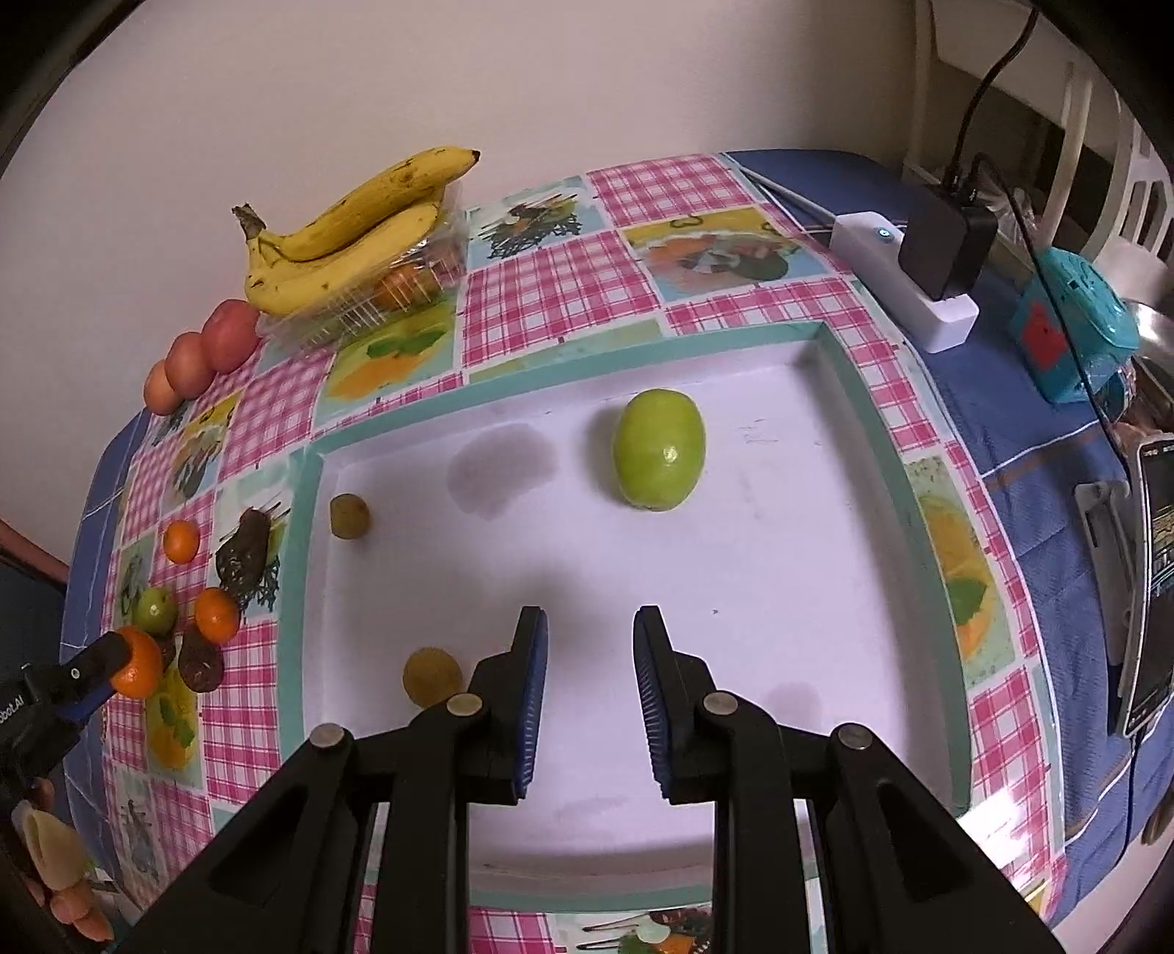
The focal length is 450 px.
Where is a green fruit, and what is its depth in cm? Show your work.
Pixel: (658, 445)
Opposite edges: (659, 389), (659, 510)
Span in pixels = 510 − 389 = 121 px
Physical span ≈ 4.9 cm
Distance from the camera = focal length × physical span / span in pixels = 450 × 4.9 / 121 = 18.2 cm
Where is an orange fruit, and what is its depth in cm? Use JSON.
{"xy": [218, 617], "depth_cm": 20.5}
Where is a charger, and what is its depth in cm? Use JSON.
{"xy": [931, 243], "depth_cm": 16.2}
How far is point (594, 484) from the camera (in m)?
0.206
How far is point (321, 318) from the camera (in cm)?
27.6
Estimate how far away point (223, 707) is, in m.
0.203
